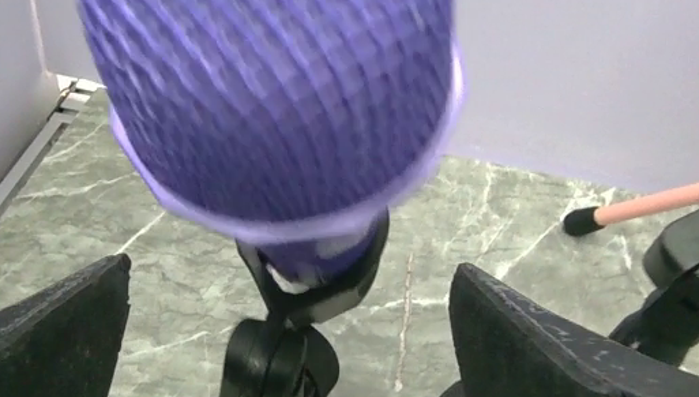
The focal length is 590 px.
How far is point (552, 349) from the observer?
0.092 metres

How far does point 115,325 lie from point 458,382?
24.7 centimetres

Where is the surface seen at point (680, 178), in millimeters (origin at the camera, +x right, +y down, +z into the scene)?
(276, -17, 507)

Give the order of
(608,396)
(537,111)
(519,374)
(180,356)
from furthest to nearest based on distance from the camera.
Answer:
1. (537,111)
2. (180,356)
3. (519,374)
4. (608,396)

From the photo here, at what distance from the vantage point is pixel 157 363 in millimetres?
331

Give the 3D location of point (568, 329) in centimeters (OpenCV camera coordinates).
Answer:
(3.7, 2.2, 10.2)

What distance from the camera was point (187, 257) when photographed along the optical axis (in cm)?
38.7

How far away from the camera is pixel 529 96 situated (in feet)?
1.539

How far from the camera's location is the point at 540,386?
0.093 meters

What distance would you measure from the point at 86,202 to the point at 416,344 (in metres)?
0.247

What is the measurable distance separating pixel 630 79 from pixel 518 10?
10.4cm

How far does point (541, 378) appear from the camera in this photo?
0.093 meters

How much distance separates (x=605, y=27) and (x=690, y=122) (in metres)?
0.113

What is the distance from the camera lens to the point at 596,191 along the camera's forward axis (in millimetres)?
503

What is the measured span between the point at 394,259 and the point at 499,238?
0.288ft

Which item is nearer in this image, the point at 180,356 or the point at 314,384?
the point at 314,384

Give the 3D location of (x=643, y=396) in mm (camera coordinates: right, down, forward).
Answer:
(34, 23, 70)

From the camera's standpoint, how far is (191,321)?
0.354 m

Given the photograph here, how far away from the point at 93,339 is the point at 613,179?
48.0cm

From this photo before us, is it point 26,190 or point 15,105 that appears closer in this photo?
point 26,190

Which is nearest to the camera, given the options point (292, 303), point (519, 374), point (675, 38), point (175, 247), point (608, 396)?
point (608, 396)

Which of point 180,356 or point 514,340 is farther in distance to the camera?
point 180,356

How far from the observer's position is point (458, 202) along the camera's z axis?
467mm
